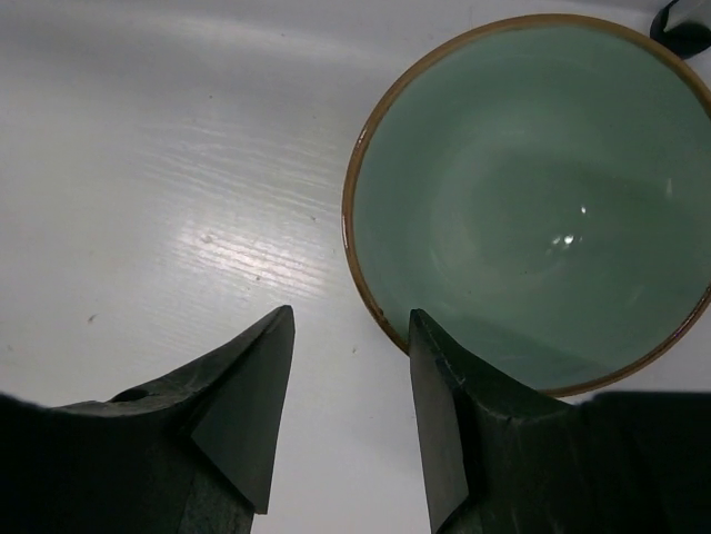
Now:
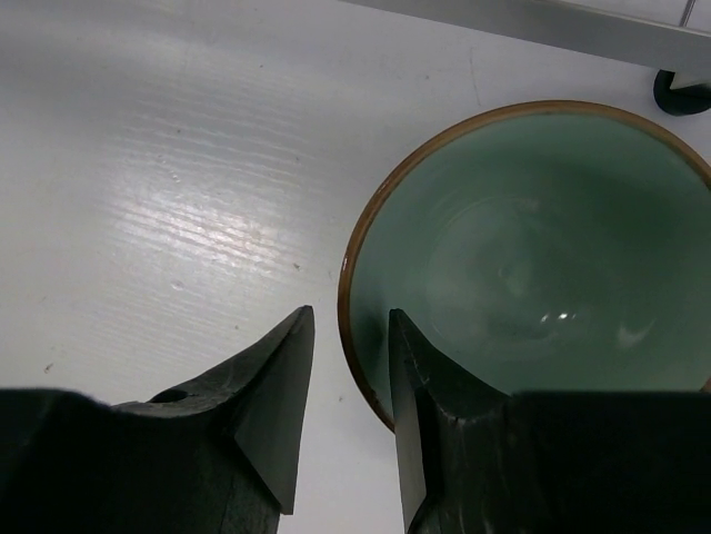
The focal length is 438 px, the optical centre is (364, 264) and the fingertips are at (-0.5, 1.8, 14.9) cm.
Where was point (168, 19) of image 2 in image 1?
[203, 1]
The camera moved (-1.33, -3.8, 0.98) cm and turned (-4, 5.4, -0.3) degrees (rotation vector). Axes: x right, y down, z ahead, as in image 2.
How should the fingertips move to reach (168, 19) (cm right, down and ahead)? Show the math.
Match in image 1: (203, 1)
Lens distortion: small
Without the rotation = (203, 1) rotated by (4, -5.4, 0.3) degrees = (147, -56)
Disparity in y = -56 - 19 = -75 px
Pixels from centre = -56 - 264 = -320 px
Depth = (focal length * move down - pixels from centre * move ahead) / disparity = (438 * (-3.8) - (-320) * 0.98) / (-75) = (-1664.4 - (-313.6)) / (-75) = -1350.8 / (-75) = 18.0 cm
Right of the camera ~ -8.2 cm
Down from the camera ~ -10.2 cm
From the fingertips = (right, down, depth) - fingertips = (-8.2, -10.2, 18.0) - (-0.5, 1.8, 14.9) = (-7.7, -12.0, 3.1) cm
If I closed now, would that point be between the fingertips? no
